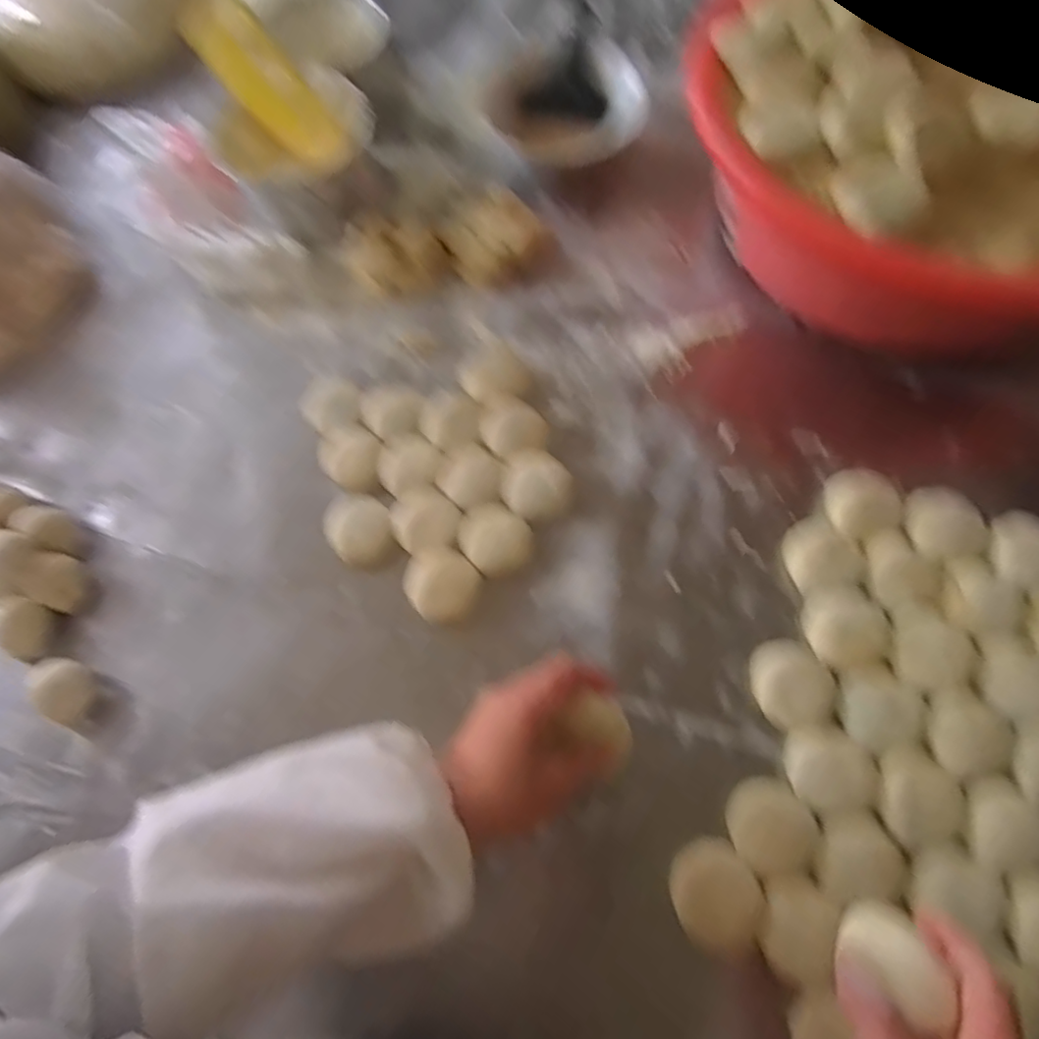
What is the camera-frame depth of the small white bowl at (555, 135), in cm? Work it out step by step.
Opposite edges: (481, 102), (650, 102)
Real size parallel to the image plane ≈ 18.0 cm
Size in the image = 650 - 481 = 169 px
Focal length ≈ 600 px
Depth = focal length × real size / size in the image = 600 × 18.0 / 169 = 63.9 cm
